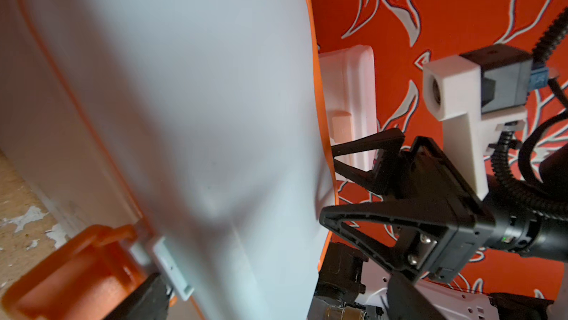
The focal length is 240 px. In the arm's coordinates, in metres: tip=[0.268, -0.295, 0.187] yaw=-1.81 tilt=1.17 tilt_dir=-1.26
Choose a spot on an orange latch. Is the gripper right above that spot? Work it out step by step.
Orange latch: pixel (63, 293)
Spot straight below the gripper: (236, 273)
Error right in the picture ≈ -0.046 m
Error up in the picture ≈ 0.004 m
Picture right, in the arm's axes = (cos(yaw), sin(yaw)) = (cos(-1.81), sin(-1.81)) = (-0.237, -0.972)
Picture up, in the arm's axes = (-sin(yaw), cos(yaw)) = (0.972, -0.237)
Move = error right × picture right + error up × picture up = -0.046 × (-0.237, -0.972) + 0.004 × (0.972, -0.237) = (0.015, 0.044) m
New position = tip + move = (0.268, -0.295) + (0.015, 0.044) = (0.283, -0.251) m
Length of the move = √(0.015² + 0.044²) = 0.046 m
Lined up (within 0.02 m)? 0.046 ≥ 0.02, so no
